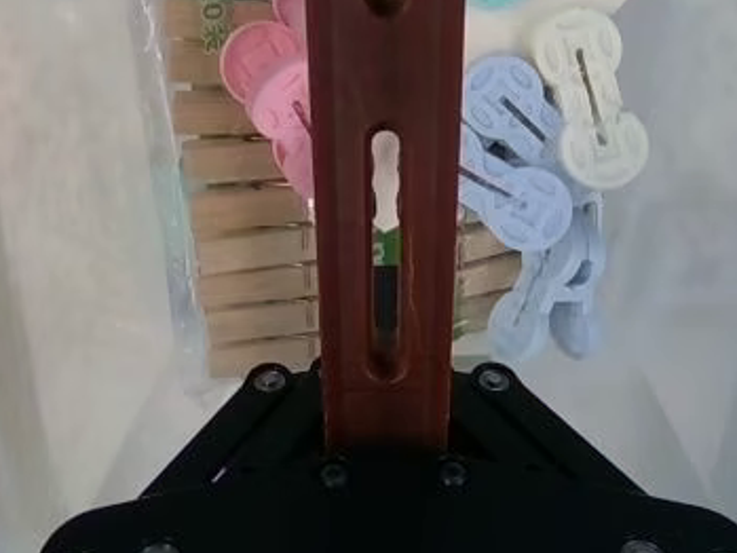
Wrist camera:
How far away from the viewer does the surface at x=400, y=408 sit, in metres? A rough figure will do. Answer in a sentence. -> The surface at x=400, y=408 lies at roughly 0.13m from the camera.
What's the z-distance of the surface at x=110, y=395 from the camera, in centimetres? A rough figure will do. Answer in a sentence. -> Measured from the camera, the surface at x=110, y=395 is 34cm away.
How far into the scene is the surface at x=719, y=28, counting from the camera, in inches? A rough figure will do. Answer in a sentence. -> The depth of the surface at x=719, y=28 is 10in.
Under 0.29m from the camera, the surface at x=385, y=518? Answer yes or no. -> Yes
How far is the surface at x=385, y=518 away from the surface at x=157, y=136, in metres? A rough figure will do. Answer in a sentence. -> The actual distance between the surface at x=385, y=518 and the surface at x=157, y=136 is close to 0.18m.
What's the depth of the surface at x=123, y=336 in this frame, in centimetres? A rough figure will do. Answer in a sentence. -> The surface at x=123, y=336 is at a depth of 32cm.
